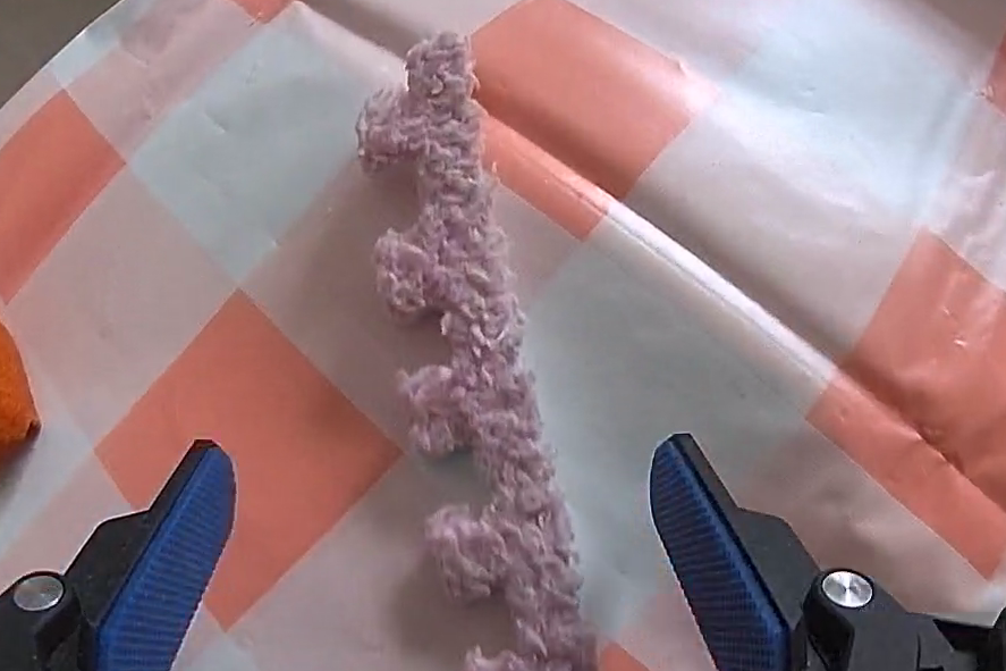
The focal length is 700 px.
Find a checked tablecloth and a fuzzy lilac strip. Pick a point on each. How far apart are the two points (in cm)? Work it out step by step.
Checked tablecloth: pixel (855, 318), depth ≈ 12.3 cm
Fuzzy lilac strip: pixel (475, 386), depth ≈ 13.0 cm
Offset in the image plane ≈ 7.8 cm
Depth offset = 13.0 - 12.3 = 0.7 cm
Total distance = sqrt(offset in the image plane^2 + depth offset^2) = sqrt(7.8^2 + 0.7^2) = 7.8 cm
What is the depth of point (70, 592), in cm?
7.0
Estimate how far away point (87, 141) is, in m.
0.187
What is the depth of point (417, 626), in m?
0.125
